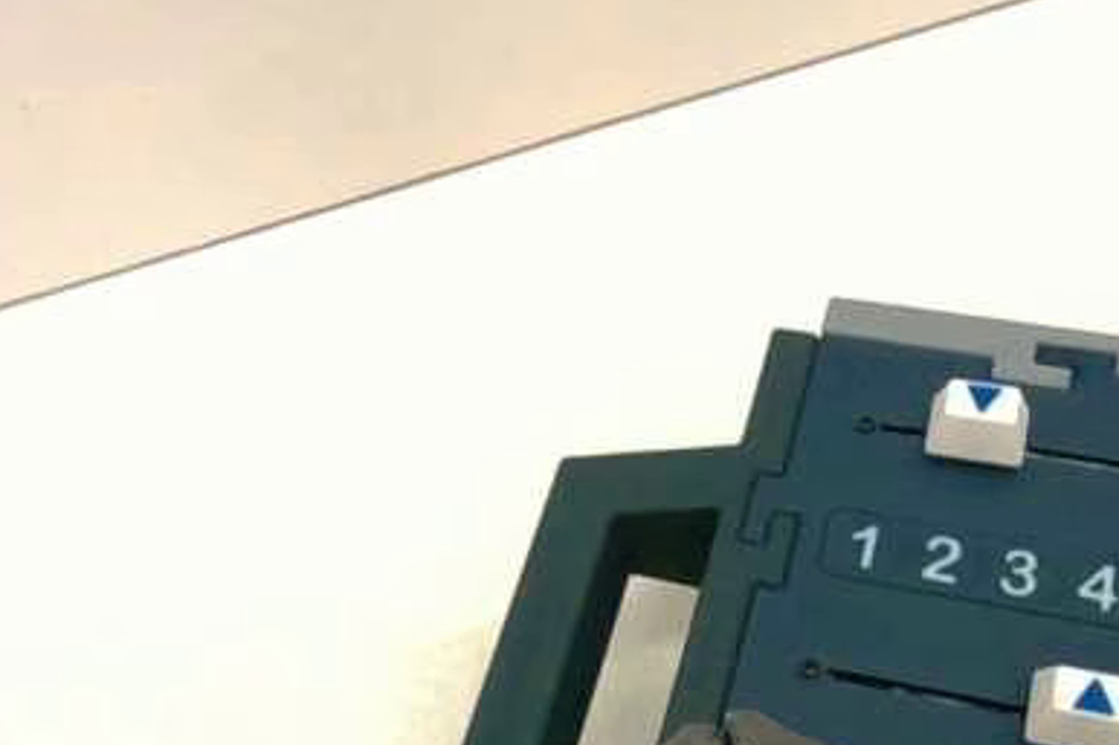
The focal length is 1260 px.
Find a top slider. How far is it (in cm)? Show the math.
Position in the image: (981, 418)
Endpoints: (931, 414), (1028, 430)
Span in the image = sqrt((1028 - 931)^2 + (430 - 414)^2) = 98 px
Real span: about 1.9 cm
Depth = focal length * real span / span in the image = 1260 * 1.9 / 98 = 24.4 cm
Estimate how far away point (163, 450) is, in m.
0.40
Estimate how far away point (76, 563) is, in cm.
38.4
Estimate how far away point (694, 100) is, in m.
0.44
